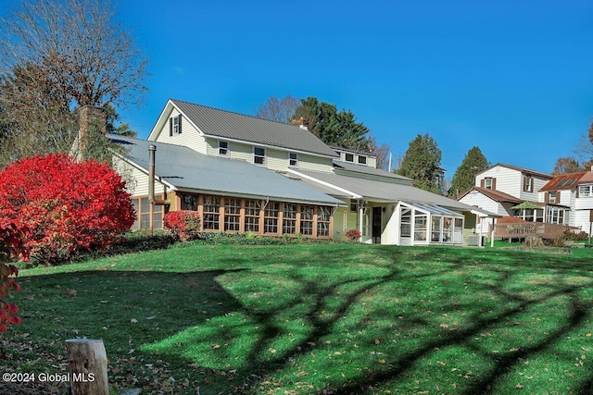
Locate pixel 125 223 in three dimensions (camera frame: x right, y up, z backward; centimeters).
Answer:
(-571, -87, -1764)

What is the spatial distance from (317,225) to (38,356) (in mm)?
20764

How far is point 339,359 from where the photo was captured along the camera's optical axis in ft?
23.7

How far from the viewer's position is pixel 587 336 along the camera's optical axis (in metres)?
7.80

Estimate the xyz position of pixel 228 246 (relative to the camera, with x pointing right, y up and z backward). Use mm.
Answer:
(-2485, -1792, -19266)

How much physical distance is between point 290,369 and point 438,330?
9.09 ft

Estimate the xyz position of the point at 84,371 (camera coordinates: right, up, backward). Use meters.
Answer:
(-1.50, -1.24, -3.75)

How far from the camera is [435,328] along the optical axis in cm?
850

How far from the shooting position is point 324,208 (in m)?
27.2

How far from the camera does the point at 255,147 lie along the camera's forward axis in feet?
102

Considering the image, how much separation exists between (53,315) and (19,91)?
27.7 meters

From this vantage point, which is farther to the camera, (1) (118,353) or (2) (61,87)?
(2) (61,87)

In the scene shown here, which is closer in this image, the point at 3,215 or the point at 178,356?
the point at 178,356

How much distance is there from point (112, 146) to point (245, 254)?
12224 millimetres

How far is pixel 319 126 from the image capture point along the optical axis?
59656 mm

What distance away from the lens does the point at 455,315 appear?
361 inches

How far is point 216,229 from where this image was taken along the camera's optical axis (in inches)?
889

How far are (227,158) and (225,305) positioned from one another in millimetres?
20541

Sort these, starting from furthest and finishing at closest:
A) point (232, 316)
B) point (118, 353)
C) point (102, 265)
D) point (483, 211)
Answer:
point (483, 211)
point (102, 265)
point (232, 316)
point (118, 353)

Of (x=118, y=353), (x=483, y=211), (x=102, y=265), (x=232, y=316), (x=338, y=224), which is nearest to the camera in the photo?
(x=118, y=353)

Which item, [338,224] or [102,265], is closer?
[102,265]

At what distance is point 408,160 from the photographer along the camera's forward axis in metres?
59.3

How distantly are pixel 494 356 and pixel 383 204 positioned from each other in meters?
24.2
